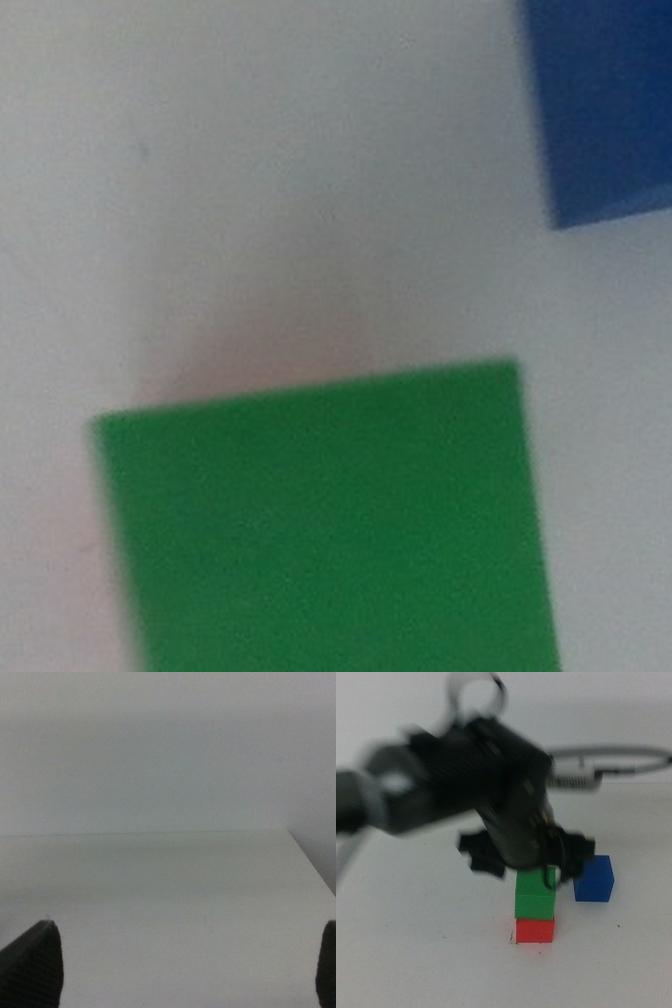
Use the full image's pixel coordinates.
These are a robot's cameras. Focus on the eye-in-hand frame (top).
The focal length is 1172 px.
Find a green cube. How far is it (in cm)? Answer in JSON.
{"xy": [336, 574], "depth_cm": 14.3}
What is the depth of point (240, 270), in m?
0.229
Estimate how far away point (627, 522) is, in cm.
23.9
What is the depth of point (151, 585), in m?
0.140
